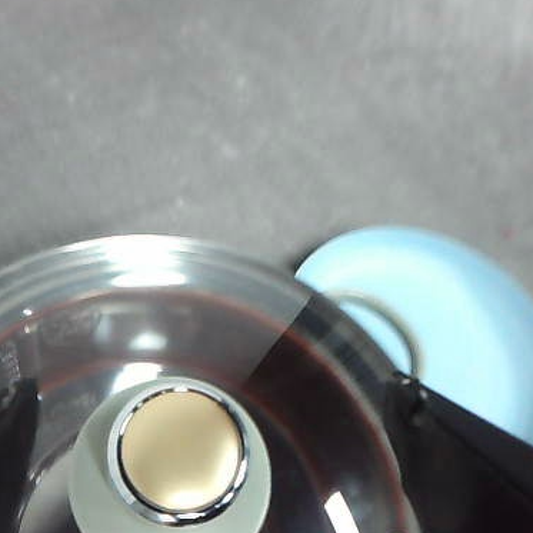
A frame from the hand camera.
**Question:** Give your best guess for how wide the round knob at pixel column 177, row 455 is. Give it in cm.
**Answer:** My estimate is 3.9 centimetres.

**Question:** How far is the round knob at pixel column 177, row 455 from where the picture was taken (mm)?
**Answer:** 206 millimetres.

